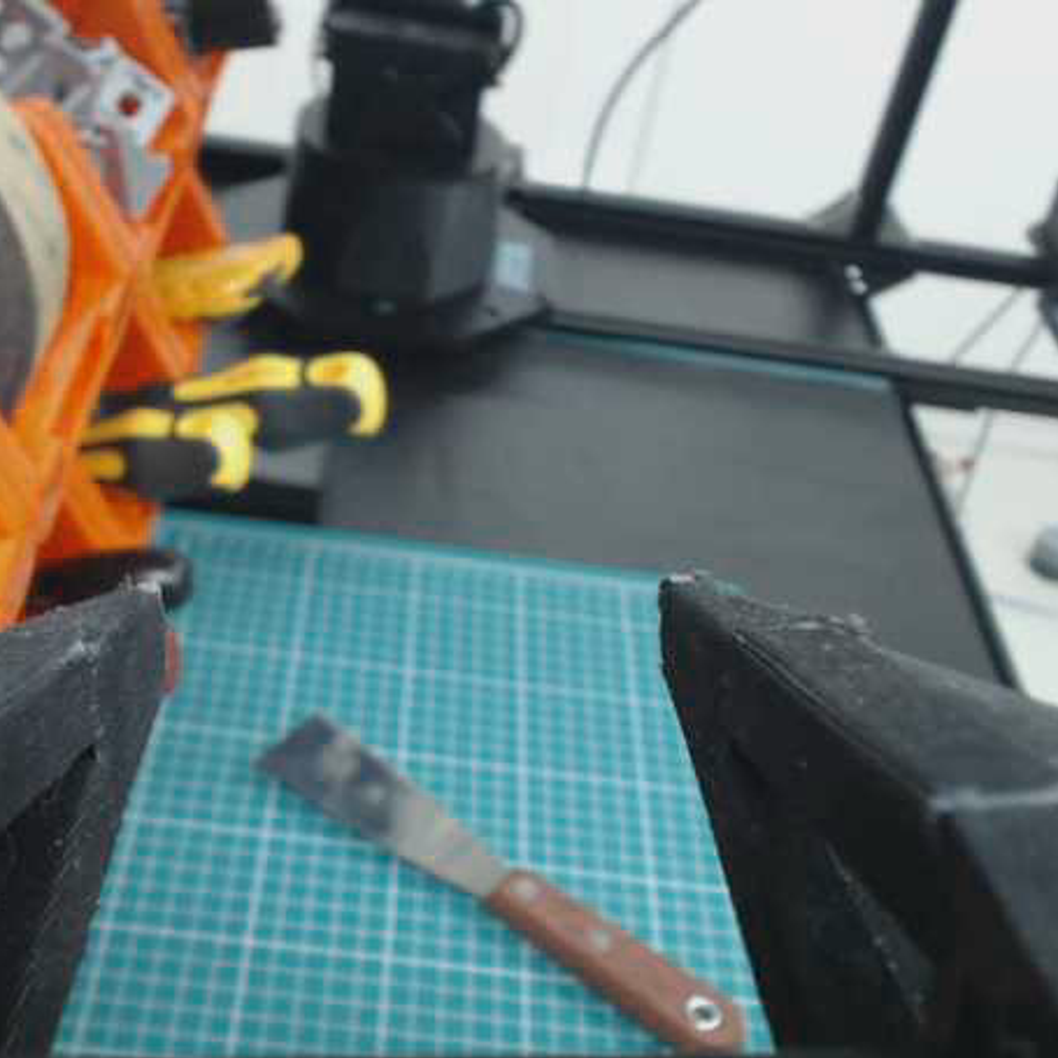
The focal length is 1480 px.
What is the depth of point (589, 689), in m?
0.650
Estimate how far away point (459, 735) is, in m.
0.614
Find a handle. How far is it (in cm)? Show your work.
Position in the image: (666, 998)
Edge pixels: (601, 994), (636, 939)
Size in pixels = sqrt((636 - 601)**2 + (994 - 939)**2) = 65 px
True size ~ 2.3 cm
Distance from the camera = focal length * true size / size in pixels = 1480 * 2.3 / 65 = 52.4 cm
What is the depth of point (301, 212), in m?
0.895
